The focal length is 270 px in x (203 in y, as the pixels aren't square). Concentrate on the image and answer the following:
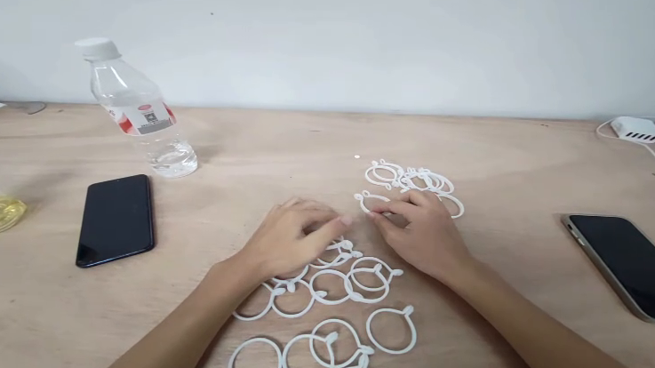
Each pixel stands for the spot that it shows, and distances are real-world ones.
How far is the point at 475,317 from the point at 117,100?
459 millimetres

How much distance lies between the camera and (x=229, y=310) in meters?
0.231

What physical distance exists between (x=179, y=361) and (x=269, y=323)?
0.077m

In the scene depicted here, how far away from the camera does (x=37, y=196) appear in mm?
359

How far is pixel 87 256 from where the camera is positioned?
0.469 meters

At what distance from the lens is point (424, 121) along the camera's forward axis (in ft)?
1.841

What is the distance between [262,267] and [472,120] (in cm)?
54.9

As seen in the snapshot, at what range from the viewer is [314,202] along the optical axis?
318 millimetres

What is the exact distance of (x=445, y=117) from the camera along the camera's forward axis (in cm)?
57.6

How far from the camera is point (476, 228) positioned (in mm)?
354

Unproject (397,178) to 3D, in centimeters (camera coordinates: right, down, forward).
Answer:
(10.1, -1.1, 40.6)

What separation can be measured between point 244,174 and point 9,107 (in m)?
0.600

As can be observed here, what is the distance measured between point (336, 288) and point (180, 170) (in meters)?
0.315

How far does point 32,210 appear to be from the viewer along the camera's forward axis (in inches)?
13.44

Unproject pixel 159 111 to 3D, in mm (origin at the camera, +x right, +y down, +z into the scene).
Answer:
(-198, -113, 310)

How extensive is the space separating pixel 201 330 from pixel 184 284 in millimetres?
87

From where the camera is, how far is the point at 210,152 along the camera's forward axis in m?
0.450

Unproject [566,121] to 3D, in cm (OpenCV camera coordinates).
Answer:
(48.5, -17.0, 58.1)
